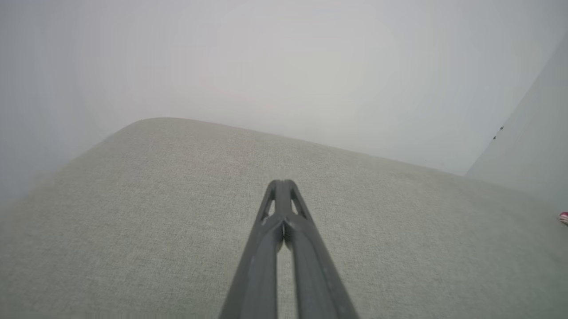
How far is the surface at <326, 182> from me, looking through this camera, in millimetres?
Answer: 347 millimetres.
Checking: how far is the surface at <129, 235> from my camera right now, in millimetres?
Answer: 214 millimetres.
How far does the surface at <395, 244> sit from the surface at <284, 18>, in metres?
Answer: 0.530 metres.
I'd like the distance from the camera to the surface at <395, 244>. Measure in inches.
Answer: 10.4 inches.
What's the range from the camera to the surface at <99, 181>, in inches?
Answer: 10.8 inches.
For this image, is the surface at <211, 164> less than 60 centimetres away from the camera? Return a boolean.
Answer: True
